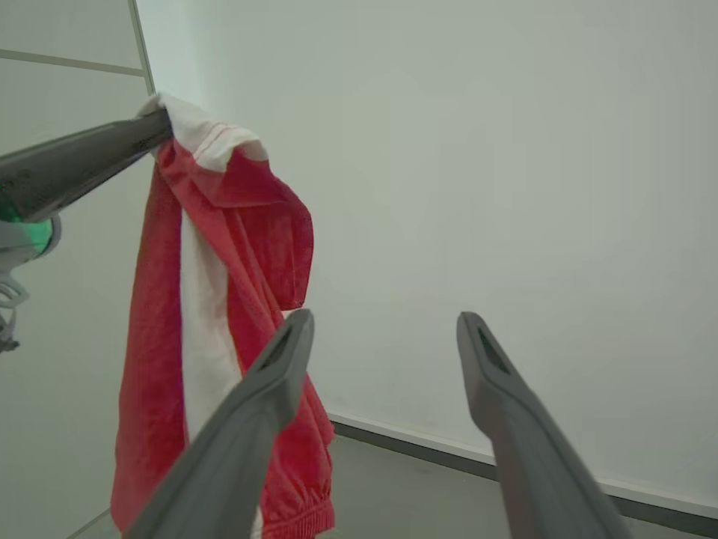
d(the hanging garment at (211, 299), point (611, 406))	0.645 meters
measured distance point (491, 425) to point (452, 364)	0.660 meters
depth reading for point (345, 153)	0.716 meters
